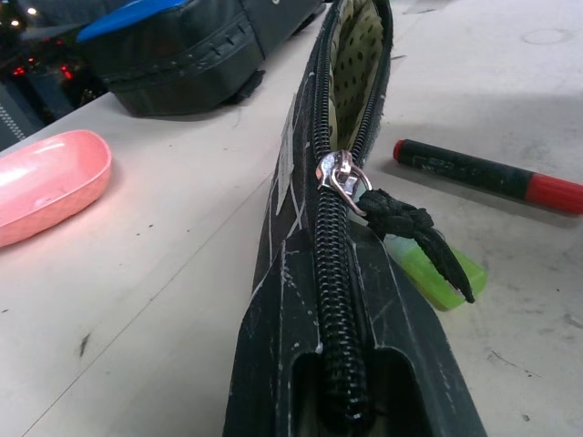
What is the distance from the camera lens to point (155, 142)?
398 mm

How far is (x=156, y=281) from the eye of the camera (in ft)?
0.766

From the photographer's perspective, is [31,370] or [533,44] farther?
[533,44]

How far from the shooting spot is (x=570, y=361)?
0.145 meters

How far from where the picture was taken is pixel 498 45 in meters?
0.372

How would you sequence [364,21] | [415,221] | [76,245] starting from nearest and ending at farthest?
1. [415,221]
2. [364,21]
3. [76,245]

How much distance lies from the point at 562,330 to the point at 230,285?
167 mm

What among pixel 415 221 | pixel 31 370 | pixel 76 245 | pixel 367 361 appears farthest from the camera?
pixel 76 245

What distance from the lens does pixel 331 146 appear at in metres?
0.106

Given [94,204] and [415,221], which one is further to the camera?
[94,204]

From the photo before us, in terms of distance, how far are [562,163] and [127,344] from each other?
0.290 m

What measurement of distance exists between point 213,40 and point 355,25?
269 mm

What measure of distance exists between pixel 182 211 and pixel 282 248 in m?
0.226

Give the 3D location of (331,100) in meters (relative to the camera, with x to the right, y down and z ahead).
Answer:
(0.013, -0.038, 0.117)

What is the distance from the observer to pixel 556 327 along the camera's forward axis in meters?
0.156

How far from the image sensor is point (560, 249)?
18.5 cm

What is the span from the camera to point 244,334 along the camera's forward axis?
6.4cm

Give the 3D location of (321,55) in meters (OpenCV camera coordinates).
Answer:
(0.011, -0.057, 0.126)

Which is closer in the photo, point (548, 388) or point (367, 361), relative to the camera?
point (367, 361)

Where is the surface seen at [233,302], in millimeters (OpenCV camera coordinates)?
(-33, 49, 206)

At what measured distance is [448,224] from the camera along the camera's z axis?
21.5 centimetres

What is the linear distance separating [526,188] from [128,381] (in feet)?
0.809

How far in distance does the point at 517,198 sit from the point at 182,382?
0.217 meters
